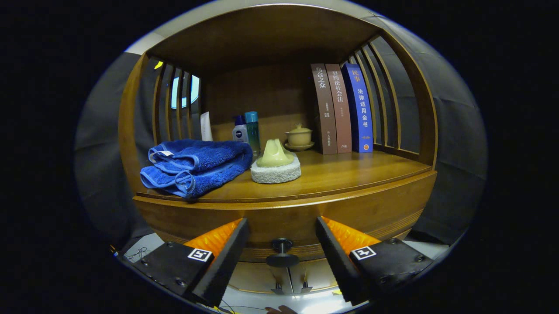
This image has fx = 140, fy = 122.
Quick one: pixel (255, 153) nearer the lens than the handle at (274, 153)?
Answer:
no
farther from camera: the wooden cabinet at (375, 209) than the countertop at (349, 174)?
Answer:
no
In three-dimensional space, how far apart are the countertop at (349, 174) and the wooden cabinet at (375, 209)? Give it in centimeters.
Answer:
around 6.9 centimeters
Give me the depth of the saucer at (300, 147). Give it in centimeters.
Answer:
around 38.4 centimeters
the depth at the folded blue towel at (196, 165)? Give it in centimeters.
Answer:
around 16.4 centimeters
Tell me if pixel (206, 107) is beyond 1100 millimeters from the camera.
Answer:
no
